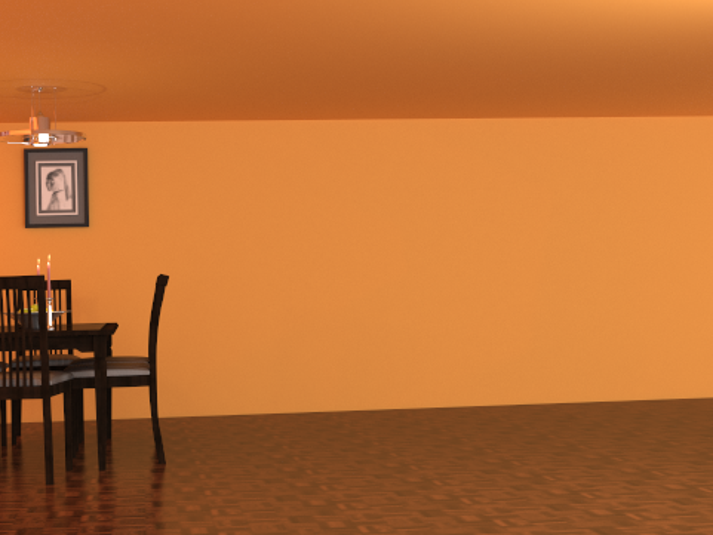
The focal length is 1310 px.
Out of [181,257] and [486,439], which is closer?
[486,439]

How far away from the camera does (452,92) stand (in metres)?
6.80

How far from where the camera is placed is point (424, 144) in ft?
25.7

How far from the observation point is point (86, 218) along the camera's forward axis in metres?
7.48

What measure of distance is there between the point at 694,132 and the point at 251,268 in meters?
2.84

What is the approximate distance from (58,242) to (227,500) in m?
3.32

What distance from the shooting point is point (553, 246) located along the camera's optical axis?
7.96 metres

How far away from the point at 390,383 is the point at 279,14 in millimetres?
3493

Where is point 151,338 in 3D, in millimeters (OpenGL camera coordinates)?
(-868, -302, -5553)

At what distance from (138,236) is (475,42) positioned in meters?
2.87

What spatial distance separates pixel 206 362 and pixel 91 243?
96 cm

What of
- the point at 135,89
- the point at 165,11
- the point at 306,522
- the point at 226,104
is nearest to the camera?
the point at 306,522

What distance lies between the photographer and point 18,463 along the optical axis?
5.64 m

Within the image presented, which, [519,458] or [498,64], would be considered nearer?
[519,458]

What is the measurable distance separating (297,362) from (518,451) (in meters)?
2.23

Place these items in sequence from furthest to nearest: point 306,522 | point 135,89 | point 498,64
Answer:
point 135,89 > point 498,64 > point 306,522

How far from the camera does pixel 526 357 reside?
26.0 feet

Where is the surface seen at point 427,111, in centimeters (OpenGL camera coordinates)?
(41, 89, -753)

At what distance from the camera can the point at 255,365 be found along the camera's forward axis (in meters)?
7.65

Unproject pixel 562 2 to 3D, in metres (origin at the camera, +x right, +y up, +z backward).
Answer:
(0.73, 0.94, -4.67)

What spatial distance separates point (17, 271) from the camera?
7431 millimetres

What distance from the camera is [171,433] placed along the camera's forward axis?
6701 millimetres
